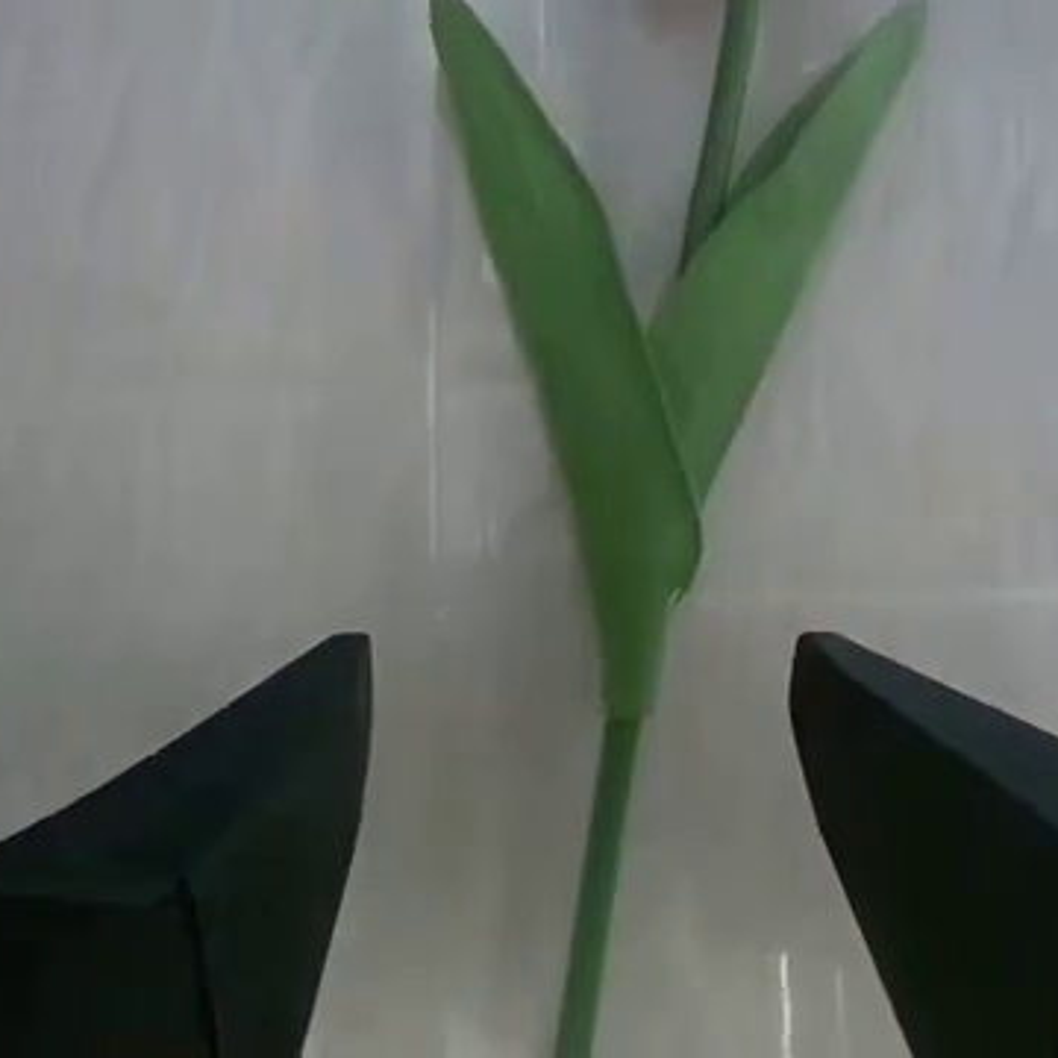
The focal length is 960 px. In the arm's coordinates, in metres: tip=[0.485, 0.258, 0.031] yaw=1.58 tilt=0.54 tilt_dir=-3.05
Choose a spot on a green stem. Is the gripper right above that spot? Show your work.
Green stem: at (621, 730)
Going straight down, the gripper lands at: (600, 684)
Gap right in the picture ≈ 0.003 m
Gap up in the picture ≈ -0.006 m
Picture right, in the arm's axes = (cos(yaw), sin(yaw)) = (cos(1.58), sin(1.58)) = (-0.009, 1.000)
Picture up, in the arm's axes = (-sin(yaw), cos(yaw)) = (-1.000, -0.009)
Move = gap right × picture right + gap up × picture up = 0.003 × (-0.009, 1.000) + (-0.006) × (-1.000, -0.009) = (0.006, 0.003) m
New position = tip + move = (0.485, 0.258) + (0.006, 0.003) = (0.491, 0.261) m
Length of the move = √(0.006² + 0.003²) = 0.007 m
Lined up (within 0.02 m)? 0.007 < 0.02, so yes
